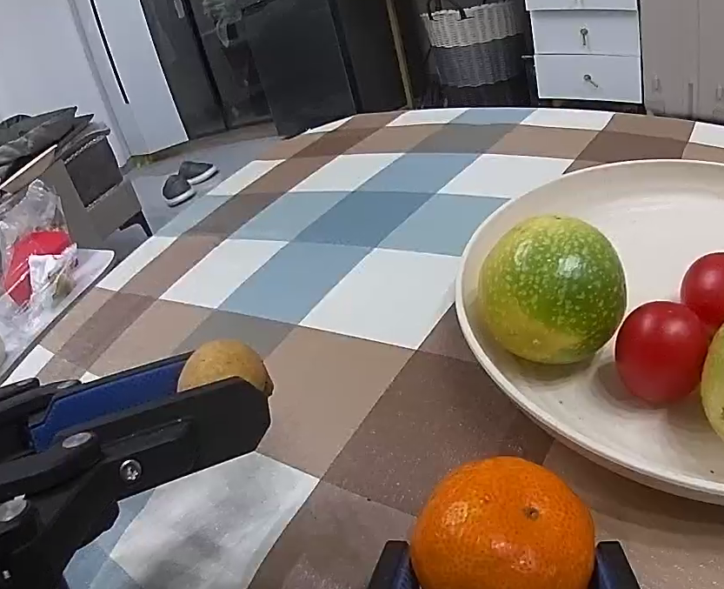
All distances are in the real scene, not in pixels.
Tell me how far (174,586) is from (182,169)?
3102mm

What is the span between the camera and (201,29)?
314.1 cm

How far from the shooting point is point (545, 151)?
0.43 metres

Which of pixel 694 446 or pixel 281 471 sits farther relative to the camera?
pixel 281 471

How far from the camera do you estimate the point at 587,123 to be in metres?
0.47

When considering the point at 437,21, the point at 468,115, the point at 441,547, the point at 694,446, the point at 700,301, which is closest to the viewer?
the point at 441,547

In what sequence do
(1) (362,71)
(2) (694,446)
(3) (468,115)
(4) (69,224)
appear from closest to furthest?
1. (2) (694,446)
2. (3) (468,115)
3. (4) (69,224)
4. (1) (362,71)

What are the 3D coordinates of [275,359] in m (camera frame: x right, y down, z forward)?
(-0.049, 0.035, 0.297)

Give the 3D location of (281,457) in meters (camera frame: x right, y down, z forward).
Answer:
(-0.039, 0.072, 0.237)

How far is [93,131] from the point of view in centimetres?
209.7

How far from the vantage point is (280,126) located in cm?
308.0

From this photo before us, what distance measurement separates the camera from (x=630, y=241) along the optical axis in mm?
273

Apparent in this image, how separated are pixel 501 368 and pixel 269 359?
144mm

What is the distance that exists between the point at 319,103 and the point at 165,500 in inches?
110.85

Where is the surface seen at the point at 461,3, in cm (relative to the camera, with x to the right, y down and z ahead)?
(37.6, -147.2, 236.0)

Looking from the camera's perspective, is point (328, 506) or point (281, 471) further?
point (281, 471)

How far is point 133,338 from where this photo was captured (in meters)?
0.38

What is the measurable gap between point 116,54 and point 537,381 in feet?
14.75

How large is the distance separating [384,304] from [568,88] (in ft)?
6.87

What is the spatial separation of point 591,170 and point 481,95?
2.24 meters

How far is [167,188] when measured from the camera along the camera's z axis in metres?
2.90

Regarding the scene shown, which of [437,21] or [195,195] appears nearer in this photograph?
[437,21]

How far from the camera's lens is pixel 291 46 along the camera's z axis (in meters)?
2.68
